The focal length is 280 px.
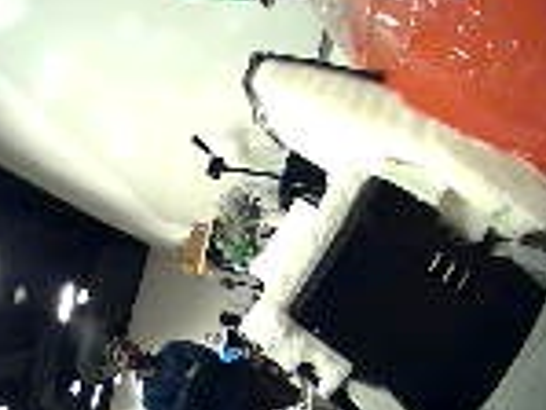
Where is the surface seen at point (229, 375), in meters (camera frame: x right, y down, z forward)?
(-0.228, 0.990, 1.445)

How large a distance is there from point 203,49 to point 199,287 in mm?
6487

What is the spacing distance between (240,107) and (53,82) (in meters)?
0.861

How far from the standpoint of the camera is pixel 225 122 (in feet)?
3.780

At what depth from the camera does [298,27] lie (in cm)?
66.3

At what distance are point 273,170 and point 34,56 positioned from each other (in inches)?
48.18

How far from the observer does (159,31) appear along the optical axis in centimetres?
72.2

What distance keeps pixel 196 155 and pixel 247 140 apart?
38.1 cm

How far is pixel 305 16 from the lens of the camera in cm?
62.7

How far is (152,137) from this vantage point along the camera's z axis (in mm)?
1376

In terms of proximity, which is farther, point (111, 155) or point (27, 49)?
point (111, 155)

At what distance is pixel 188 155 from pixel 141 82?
1.934ft

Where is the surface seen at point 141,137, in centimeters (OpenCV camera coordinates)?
(-69.4, -38.3, 140.1)

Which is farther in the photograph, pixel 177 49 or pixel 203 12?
pixel 177 49

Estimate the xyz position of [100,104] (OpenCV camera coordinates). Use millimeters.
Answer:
(-778, -497, 1132)

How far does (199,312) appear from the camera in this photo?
6.301 meters

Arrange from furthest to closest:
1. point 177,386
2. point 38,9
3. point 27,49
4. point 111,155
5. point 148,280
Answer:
1. point 148,280
2. point 111,155
3. point 177,386
4. point 27,49
5. point 38,9

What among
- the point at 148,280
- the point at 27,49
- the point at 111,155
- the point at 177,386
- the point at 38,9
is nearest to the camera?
the point at 38,9

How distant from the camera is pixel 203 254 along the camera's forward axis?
2541mm

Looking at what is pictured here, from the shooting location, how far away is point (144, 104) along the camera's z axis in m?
1.101

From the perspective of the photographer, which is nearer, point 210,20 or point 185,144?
point 210,20

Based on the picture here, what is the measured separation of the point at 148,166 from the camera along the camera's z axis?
1.788m

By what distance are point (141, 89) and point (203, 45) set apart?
1.289ft
